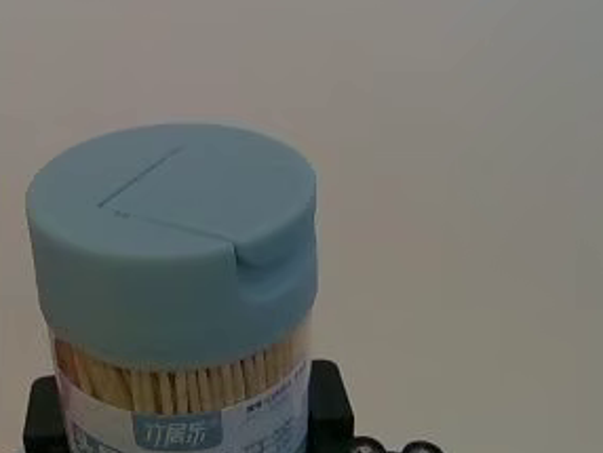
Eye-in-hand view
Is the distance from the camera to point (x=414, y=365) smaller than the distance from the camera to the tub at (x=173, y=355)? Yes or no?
No
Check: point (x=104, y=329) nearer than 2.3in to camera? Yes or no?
No
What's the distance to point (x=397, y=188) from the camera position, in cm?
About 42.5cm
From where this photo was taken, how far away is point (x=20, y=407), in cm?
About 47.0cm
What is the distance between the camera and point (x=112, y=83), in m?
About 0.402m
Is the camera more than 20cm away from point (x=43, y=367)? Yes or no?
Yes
